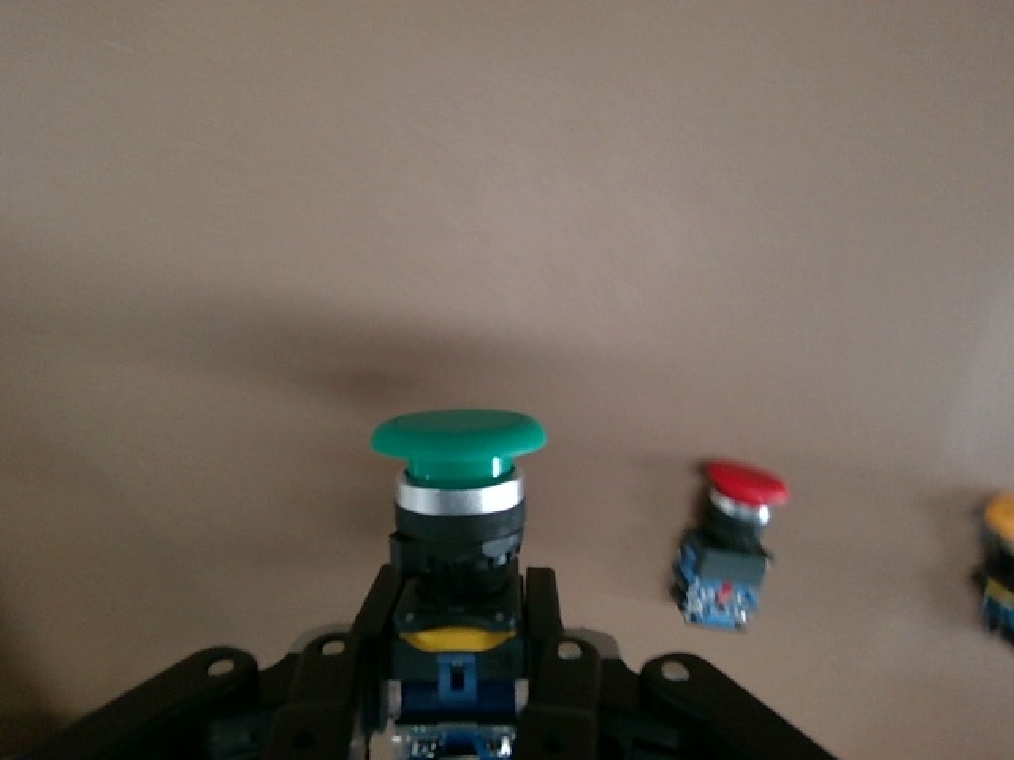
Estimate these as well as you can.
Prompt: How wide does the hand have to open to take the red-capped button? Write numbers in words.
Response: Four centimetres

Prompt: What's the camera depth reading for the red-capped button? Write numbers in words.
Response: Thirty centimetres

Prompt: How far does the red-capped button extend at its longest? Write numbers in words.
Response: Eight centimetres

